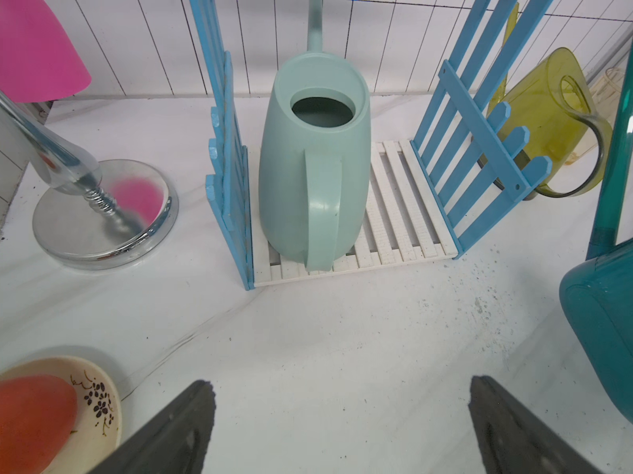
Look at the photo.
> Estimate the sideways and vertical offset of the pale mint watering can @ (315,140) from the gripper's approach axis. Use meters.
left: 0.01, up: 0.06
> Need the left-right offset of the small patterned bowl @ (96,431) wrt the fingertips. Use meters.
left: 0.21
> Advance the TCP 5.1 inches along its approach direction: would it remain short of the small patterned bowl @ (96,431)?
no
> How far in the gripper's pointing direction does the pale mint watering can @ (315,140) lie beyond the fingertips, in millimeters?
149
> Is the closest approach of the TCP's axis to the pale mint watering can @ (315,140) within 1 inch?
no
